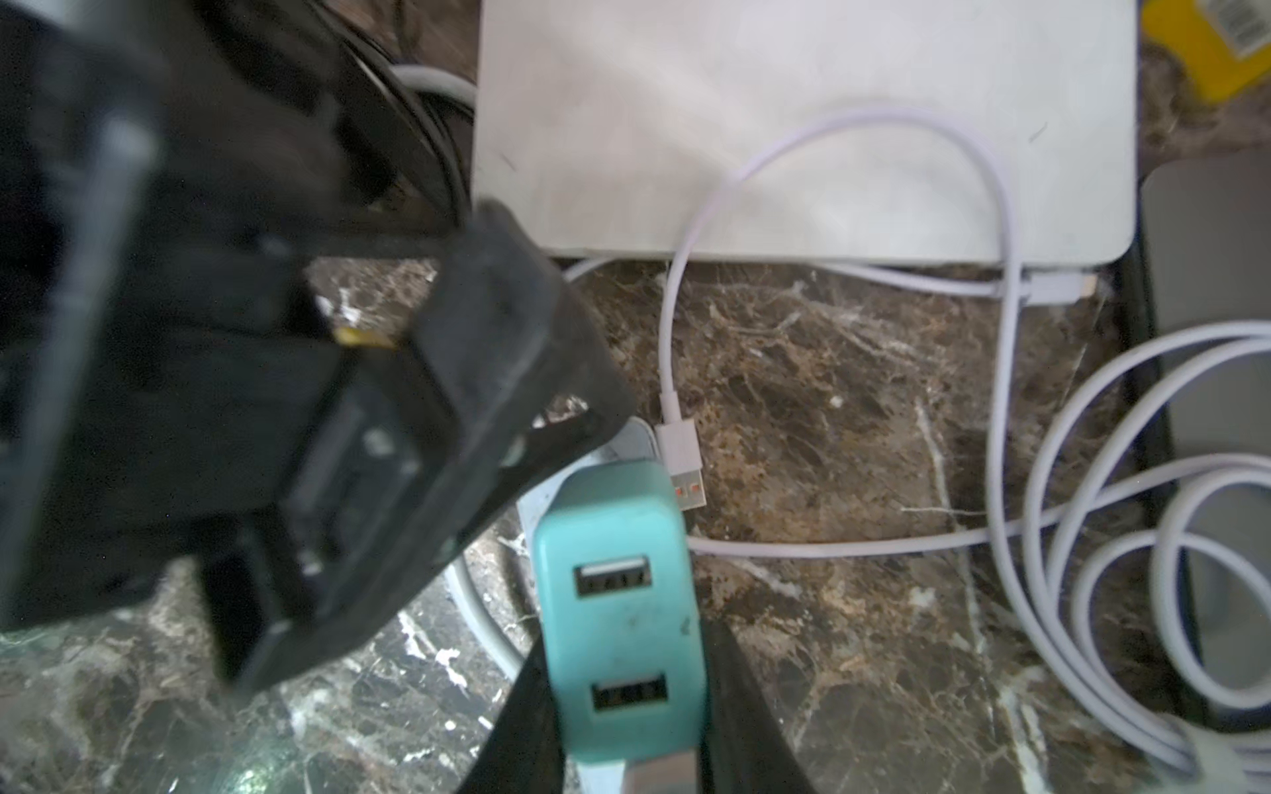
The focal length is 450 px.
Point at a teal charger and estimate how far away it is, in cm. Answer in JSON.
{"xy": [623, 617], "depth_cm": 7.0}
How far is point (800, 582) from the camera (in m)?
0.155
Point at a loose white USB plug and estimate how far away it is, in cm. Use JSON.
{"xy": [680, 461], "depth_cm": 15.0}
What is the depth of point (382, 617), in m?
0.067
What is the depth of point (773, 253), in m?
0.144
